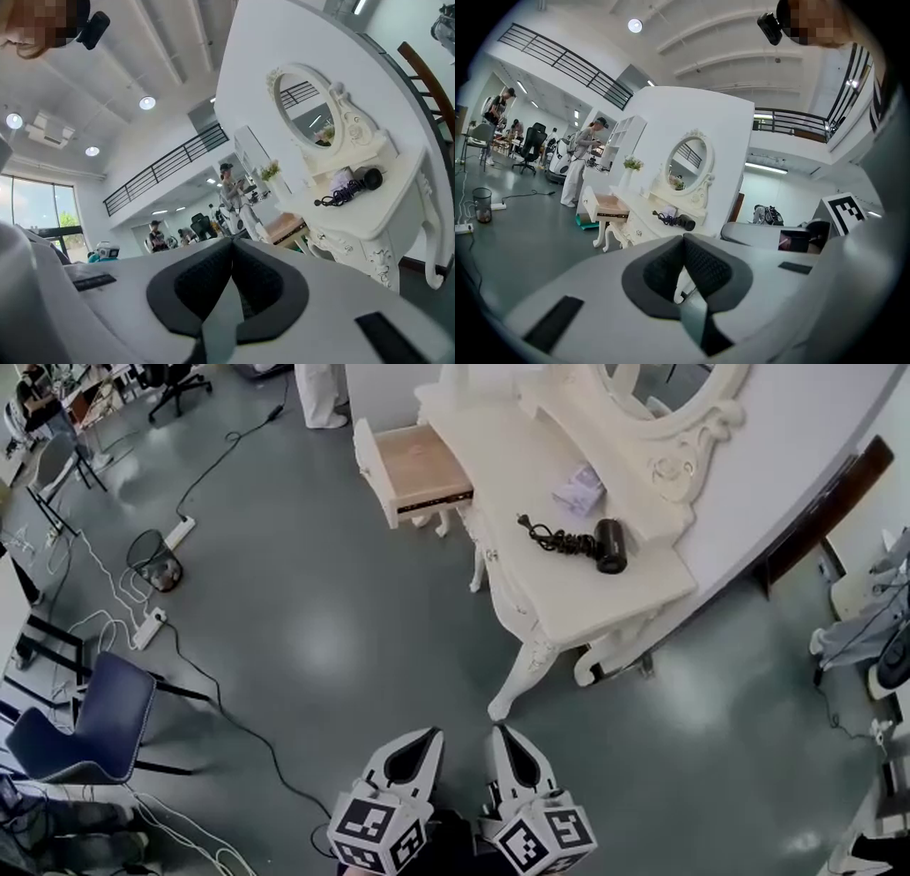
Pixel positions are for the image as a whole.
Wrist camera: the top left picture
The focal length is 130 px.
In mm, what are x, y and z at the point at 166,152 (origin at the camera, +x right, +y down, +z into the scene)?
(-2190, -1055, 4503)

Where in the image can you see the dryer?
(365,179)

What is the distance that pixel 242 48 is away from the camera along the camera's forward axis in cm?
81.0

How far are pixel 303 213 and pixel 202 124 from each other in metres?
4.833

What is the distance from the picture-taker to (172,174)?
4394mm

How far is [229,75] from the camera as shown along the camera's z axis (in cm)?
138.0

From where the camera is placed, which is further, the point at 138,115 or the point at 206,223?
the point at 138,115

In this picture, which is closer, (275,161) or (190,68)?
(275,161)

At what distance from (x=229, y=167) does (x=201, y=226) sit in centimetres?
176.7

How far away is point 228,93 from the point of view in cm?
183.9

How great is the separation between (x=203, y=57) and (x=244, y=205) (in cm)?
523.0

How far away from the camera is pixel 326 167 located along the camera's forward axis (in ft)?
2.446

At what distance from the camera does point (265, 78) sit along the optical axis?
85.0 cm

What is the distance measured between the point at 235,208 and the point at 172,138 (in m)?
3.727

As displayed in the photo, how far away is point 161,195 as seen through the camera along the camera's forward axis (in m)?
4.373

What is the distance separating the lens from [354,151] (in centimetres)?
50.0

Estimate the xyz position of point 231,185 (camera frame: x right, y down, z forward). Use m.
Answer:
(0.066, 0.060, 2.225)

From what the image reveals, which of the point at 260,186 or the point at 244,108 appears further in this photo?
the point at 260,186
